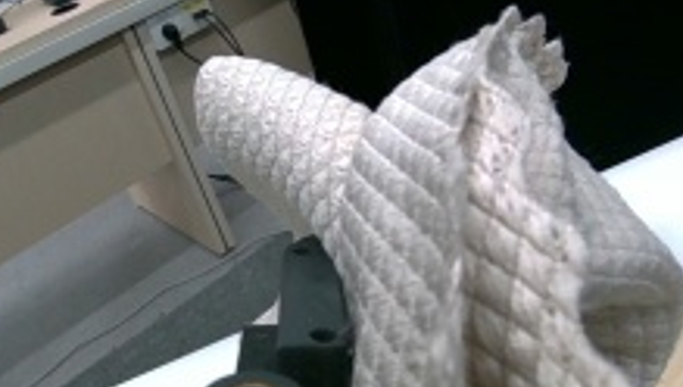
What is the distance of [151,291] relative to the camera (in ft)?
6.15

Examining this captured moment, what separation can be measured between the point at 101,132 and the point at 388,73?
69.7 centimetres

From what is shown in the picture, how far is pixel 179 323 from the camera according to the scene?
172.2 centimetres

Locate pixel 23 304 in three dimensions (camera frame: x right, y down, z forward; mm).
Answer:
(-969, 336, 2006)

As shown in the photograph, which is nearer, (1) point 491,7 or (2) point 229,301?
(1) point 491,7

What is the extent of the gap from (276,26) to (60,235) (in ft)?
3.63

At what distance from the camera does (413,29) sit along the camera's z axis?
155.3 centimetres

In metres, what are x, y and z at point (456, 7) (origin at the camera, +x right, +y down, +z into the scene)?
(0.241, -0.387, 1.458)

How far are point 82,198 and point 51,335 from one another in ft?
1.54

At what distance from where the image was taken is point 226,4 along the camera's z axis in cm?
171.4

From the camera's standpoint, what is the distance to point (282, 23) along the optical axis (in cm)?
184.4

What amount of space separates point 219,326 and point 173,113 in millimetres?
545

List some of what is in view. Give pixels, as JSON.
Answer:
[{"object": "beige cloth", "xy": [484, 319]}]

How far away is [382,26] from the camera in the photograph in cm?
156.5

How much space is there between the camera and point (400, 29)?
154.2 centimetres

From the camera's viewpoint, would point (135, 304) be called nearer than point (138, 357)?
No

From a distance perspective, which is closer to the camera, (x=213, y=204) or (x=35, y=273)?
(x=213, y=204)

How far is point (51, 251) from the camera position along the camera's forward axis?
223.9 centimetres
